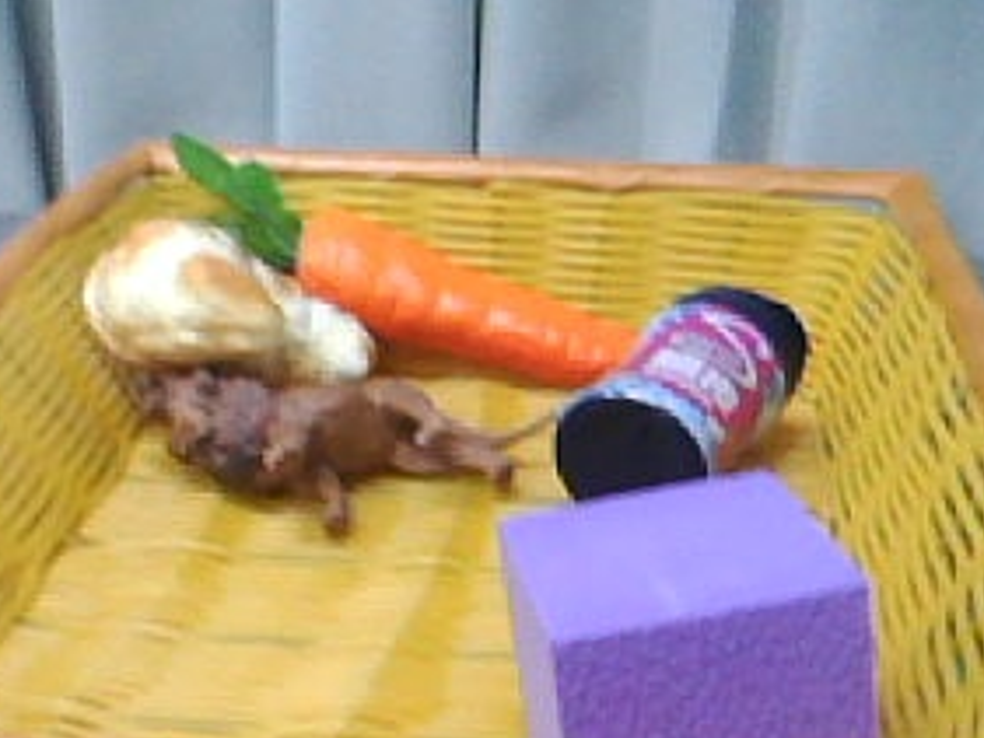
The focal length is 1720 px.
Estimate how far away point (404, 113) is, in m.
0.730
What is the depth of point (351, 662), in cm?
43.3
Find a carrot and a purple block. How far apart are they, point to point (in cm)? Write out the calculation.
Carrot: at (414, 295), depth ~ 57.3 cm
Purple block: at (695, 627), depth ~ 31.5 cm
Offset across the image ~ 10.1 cm
Depth offset = 57.3 - 31.5 = 25.8 cm
Distance = sqrt(offset across the image**2 + depth offset**2) = sqrt(10.1**2 + 25.8**2) = 27.7 cm
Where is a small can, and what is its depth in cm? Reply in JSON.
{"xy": [709, 379], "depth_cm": 48.3}
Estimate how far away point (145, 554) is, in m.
0.486
